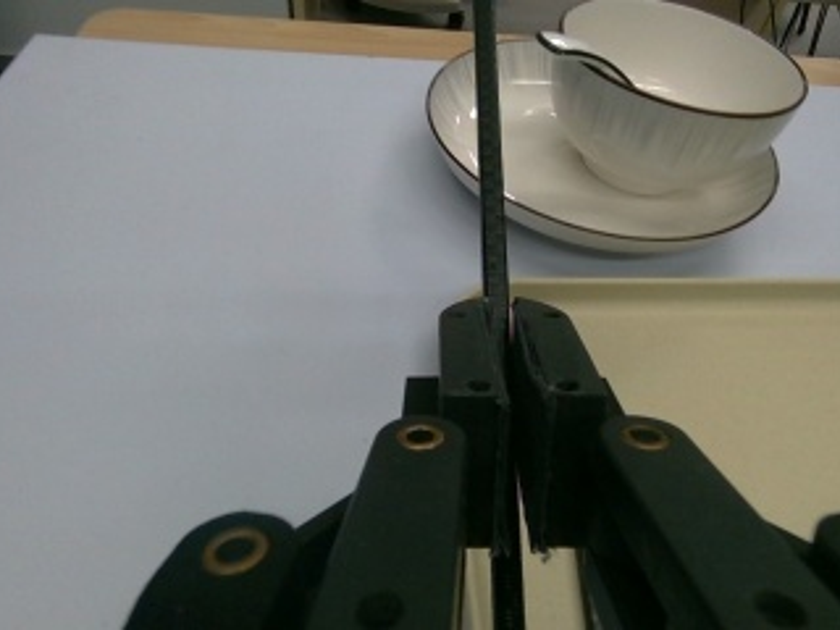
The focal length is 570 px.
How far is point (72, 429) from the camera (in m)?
0.19
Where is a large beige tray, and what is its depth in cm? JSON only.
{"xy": [822, 379], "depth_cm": 23.5}
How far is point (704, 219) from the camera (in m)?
0.28
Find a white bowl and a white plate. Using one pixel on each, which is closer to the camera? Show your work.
White bowl: pixel (662, 132), depth ≈ 23.6 cm
White plate: pixel (563, 203), depth ≈ 28.3 cm
Compare the depths: 23.6 < 28.3
Answer: white bowl
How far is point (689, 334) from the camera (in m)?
0.24
